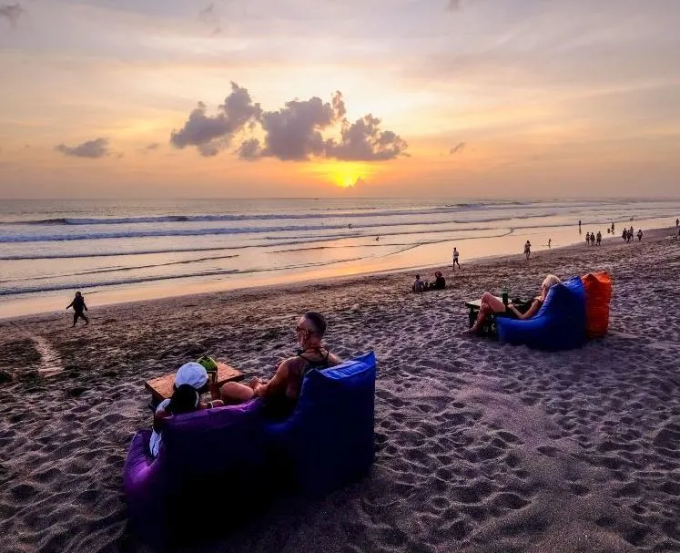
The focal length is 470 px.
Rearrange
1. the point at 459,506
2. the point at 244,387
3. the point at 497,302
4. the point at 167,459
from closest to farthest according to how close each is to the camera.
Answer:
the point at 167,459
the point at 459,506
the point at 244,387
the point at 497,302

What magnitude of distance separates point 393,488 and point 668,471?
8.28 ft

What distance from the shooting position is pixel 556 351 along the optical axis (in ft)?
24.9

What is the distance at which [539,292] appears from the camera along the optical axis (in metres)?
12.7

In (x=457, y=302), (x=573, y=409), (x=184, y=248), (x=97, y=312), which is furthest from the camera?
(x=184, y=248)

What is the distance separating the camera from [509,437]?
16.4 feet

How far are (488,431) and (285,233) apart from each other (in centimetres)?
4012

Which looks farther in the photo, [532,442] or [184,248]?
[184,248]

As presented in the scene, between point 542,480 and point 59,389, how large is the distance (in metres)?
6.93

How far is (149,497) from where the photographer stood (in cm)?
352

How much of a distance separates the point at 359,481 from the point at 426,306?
8177mm

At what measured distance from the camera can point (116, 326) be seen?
506 inches

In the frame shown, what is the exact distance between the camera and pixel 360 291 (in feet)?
56.1

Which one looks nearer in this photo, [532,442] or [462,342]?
[532,442]

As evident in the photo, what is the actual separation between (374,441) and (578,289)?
4.69 metres

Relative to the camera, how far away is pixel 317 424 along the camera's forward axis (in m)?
3.88

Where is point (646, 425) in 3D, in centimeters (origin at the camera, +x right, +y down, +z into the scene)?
(337, 164, 514)

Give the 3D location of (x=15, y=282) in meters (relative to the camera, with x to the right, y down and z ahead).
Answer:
(-14.40, 0.28, 20.73)

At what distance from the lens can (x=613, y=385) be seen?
6262mm

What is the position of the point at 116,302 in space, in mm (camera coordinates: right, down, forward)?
(-8164, 962, 17062)

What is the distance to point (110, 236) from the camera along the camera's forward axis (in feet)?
127

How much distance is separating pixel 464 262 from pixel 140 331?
18.9 m

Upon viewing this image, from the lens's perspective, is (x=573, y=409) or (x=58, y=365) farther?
(x=58, y=365)
